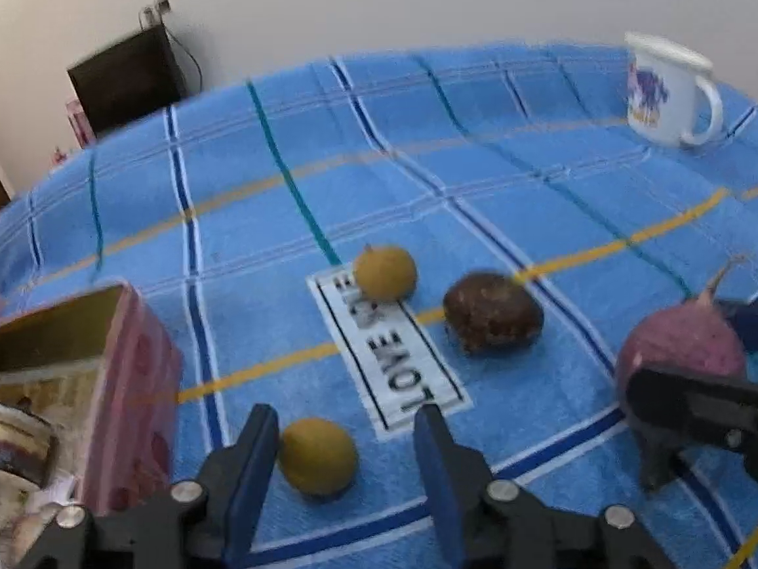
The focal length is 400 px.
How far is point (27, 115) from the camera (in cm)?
199.8
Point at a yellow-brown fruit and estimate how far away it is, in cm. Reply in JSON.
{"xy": [319, 453], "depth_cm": 12.0}
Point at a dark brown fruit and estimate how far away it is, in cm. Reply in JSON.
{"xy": [490, 311], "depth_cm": 14.0}
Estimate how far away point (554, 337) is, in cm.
15.2
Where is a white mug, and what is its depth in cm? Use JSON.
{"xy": [650, 88], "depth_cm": 24.8}
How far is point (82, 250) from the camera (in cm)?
27.4
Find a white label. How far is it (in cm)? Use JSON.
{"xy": [395, 364], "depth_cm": 16.1}
